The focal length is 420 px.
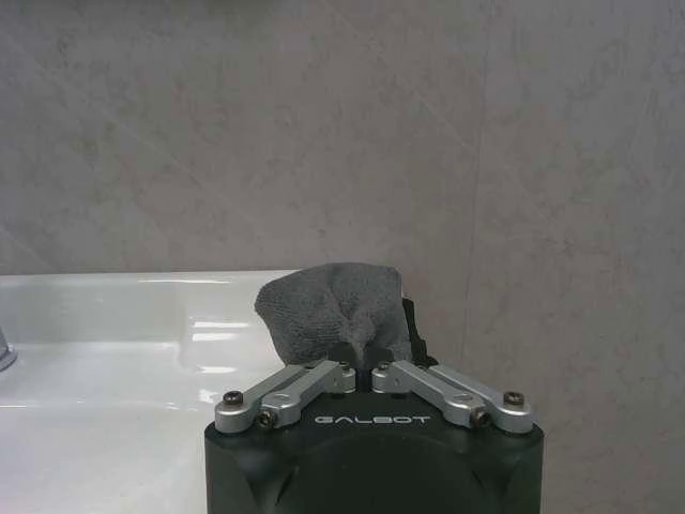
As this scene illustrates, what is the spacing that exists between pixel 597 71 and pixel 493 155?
0.117m

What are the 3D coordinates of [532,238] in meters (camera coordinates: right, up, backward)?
(0.203, 0.023, -0.429)

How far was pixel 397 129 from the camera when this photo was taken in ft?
1.288

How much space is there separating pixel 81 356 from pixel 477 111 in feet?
1.459

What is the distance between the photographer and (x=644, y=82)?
1.264 feet

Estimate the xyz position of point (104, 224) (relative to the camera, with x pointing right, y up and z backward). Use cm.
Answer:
(-22.9, 3.6, -41.3)

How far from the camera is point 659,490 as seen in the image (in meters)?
0.537

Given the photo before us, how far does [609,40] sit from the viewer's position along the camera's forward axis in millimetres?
373

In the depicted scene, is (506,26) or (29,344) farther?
(29,344)

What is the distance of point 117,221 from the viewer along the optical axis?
1.351 feet

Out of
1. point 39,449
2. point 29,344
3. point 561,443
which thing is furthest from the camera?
point 561,443

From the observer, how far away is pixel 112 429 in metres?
0.335

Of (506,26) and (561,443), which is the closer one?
(506,26)

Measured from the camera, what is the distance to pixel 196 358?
38.6 cm

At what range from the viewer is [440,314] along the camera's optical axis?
0.454 meters

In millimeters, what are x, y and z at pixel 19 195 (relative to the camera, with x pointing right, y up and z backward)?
(-305, 63, -401)

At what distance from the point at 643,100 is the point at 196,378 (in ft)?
1.599

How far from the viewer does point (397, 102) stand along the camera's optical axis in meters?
0.385

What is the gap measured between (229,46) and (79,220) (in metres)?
0.223

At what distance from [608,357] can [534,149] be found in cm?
26.1

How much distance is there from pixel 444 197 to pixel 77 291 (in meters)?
0.376

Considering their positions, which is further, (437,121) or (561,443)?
(561,443)

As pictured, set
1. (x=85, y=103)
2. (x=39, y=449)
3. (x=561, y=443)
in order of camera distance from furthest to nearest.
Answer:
1. (x=561, y=443)
2. (x=85, y=103)
3. (x=39, y=449)
